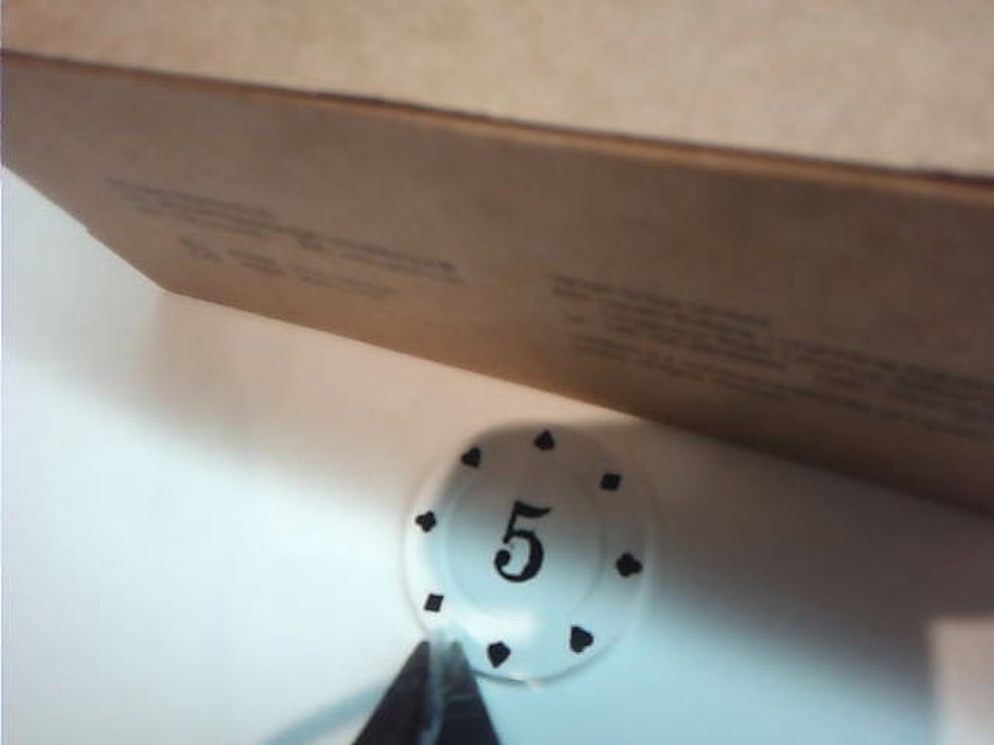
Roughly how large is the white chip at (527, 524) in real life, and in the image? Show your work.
Physical span ~ 3.5 cm
Edges: (527, 429), (527, 679)
Span in the image = 679 - 429 = 250 px
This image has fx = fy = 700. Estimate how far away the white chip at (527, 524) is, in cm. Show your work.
Depth = focal length * physical span / span in the image = 700 * 3.5 / 250 = 9.8 cm
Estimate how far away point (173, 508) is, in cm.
12.0
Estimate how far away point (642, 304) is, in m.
0.067
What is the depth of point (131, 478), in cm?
12.4
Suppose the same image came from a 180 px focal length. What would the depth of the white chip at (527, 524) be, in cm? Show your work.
Depth = focal length * physical span / span in the image = 180 * 3.5 / 250 = 2.5 cm
